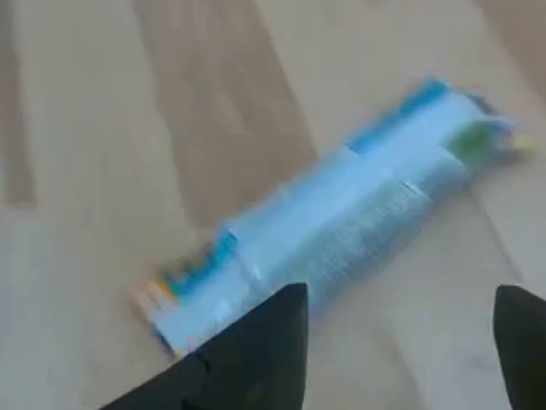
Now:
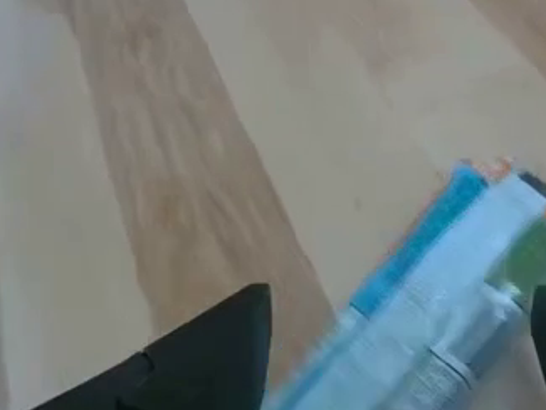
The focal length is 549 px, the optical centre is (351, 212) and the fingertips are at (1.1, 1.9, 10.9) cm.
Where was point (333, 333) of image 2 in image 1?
[331, 157]
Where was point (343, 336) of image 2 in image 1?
[338, 160]
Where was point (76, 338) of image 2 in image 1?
[100, 150]
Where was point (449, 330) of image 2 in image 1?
[413, 171]
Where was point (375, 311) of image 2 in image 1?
[363, 150]
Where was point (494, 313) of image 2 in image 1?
[445, 166]
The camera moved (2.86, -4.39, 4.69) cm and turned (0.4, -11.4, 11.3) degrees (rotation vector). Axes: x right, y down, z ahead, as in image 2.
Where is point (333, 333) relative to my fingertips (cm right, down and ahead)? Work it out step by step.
Same point in image 1: (331, 157)
Lens distortion: small
With the camera's turn undone = (331, 157) rotated by (-0.4, 11.4, -11.3) degrees = (430, 154)
Disparity in y = 154 - 333 = -179 px
Pixels from centre = 154 - 212 = -58 px
Depth = (focal length * move down - pixels from centre * move ahead) / disparity = (549 * (-4.39) - (-58) * 4.69) / (-179) = (-2410.11 - (-272.02)) / (-179) = -2138.09 / (-179) = 11.9 cm
Right of the camera = (x - centre x) * depth / focal length = (333 - 351) * 11.9 / 549 = -0.4 cm
Down from the camera = (y - centre y) * depth / focal length = (333 - 212) * 11.9 / 549 = 2.6 cm
From the fingertips = (right, down, depth) - fingertips = (-0.4, 2.6, 11.9) - (1.1, 1.9, 10.9) = (-1.5, 0.7, 1.0) cm
Would closing now pinch that exact spot? maybe
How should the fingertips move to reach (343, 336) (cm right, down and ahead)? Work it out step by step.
Same point in image 1: (338, 160)
Lens distortion: small
With the camera's turn undone = (338, 160) rotated by (-0.4, 11.4, -11.3) degrees = (438, 156)
Disparity in y = 156 - 336 = -180 px
Pixels from centre = 156 - 212 = -56 px
Depth = (focal length * move down - pixels from centre * move ahead) / disparity = (549 * (-4.39) - (-56) * 4.69) / (-180) = (-2410.11 - (-262.64)) / (-180) = -2147.47 / (-180) = 11.9 cm
Right of the camera = (x - centre x) * depth / focal length = (343 - 351) * 11.9 / 549 = -0.2 cm
Down from the camera = (y - centre y) * depth / focal length = (336 - 212) * 11.9 / 549 = 2.7 cm
From the fingertips = (right, down, depth) - fingertips = (-0.2, 2.7, 11.9) - (1.1, 1.9, 10.9) = (-1.3, 0.8, 1.0) cm
Would closing now pinch that exact spot? maybe
